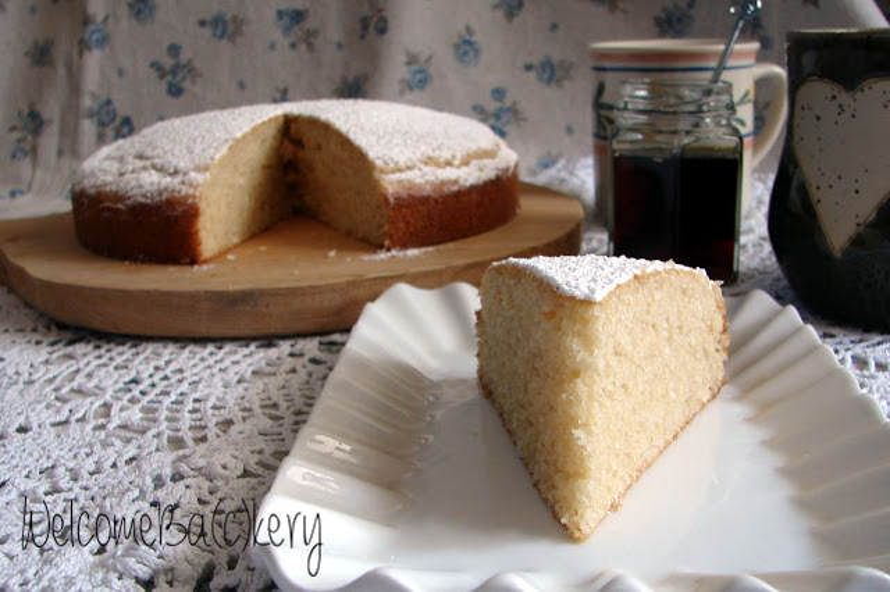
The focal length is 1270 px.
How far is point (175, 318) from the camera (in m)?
0.562
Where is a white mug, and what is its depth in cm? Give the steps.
Location: (686, 68)
Opposite edges: (594, 89), (786, 97)
Span in the image = √((786 - 594)² + (97 - 89)²) = 192 px
Physical span ≈ 10.0 cm
Depth = focal length × physical span / span in the image = 1270 × 10.0 / 192 = 66.1 cm
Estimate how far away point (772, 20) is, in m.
0.780
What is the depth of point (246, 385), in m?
0.517
